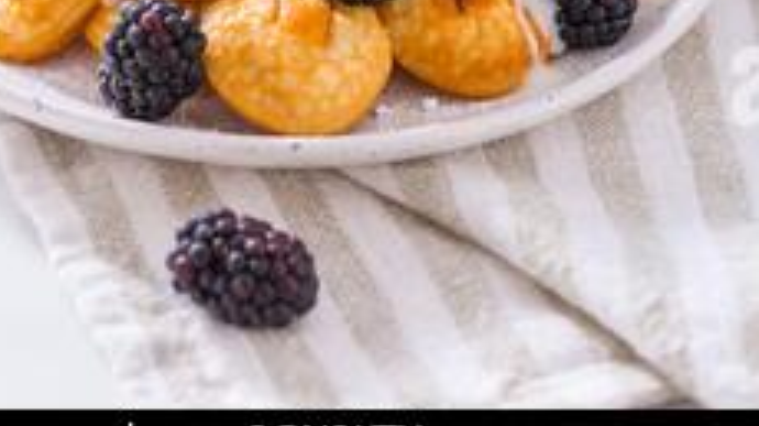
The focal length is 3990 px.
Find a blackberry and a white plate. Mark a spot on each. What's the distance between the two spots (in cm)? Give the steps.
Blackberry: at (242, 269), depth ≈ 82.7 cm
White plate: at (202, 117), depth ≈ 86.7 cm
Difference across the image ≈ 2.9 cm
Depth difference = 86.7 − 82.7 = 4.0 cm
Straight-line distance = √(difference across the image² + depth difference²) = √(2.9² + 4.0²) = 4.9 cm
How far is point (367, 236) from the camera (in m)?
0.856
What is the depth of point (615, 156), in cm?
87.6
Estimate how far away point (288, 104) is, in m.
0.853
